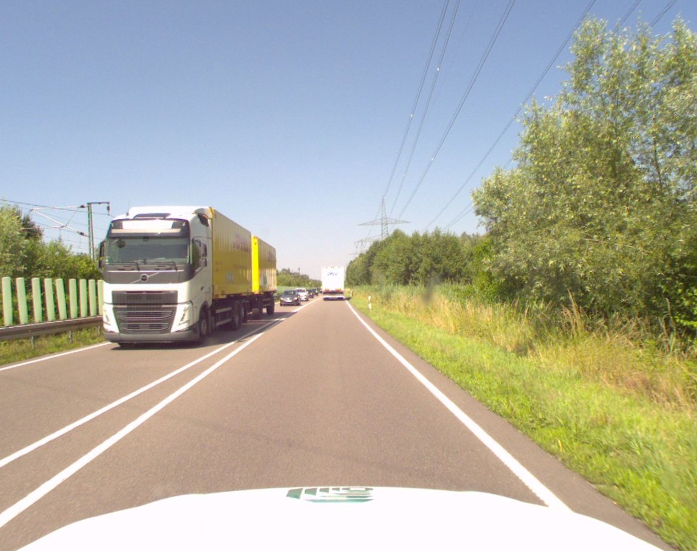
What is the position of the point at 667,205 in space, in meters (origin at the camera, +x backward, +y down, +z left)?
(-12.41, -1.54, -7.13)

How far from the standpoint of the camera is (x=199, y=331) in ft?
47.9

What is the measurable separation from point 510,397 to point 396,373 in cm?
285

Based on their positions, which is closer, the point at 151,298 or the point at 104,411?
the point at 104,411

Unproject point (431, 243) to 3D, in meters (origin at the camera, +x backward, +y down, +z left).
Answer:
(-45.71, -2.61, -6.89)

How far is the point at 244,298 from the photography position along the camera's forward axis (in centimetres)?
2353

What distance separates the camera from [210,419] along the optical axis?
6.21 meters

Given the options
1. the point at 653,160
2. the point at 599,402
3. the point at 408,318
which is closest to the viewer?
the point at 599,402

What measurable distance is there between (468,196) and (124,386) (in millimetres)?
14733

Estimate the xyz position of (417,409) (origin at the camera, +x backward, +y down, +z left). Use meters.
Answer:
(-6.55, 1.62, -0.82)

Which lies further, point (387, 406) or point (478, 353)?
point (478, 353)

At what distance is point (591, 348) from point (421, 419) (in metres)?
3.96

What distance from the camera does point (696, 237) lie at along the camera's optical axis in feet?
31.4

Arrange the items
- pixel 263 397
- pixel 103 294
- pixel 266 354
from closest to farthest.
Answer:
pixel 263 397 → pixel 266 354 → pixel 103 294

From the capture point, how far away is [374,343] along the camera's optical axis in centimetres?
1442

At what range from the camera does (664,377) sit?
6.77m

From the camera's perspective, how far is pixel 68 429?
5751mm

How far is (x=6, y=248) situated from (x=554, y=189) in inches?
686

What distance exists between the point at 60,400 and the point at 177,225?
323 inches

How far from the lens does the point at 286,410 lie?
6.61m

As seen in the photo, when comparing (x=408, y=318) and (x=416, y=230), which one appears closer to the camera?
(x=408, y=318)

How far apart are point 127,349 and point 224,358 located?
155 inches

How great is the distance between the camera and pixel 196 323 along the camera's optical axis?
1458 centimetres
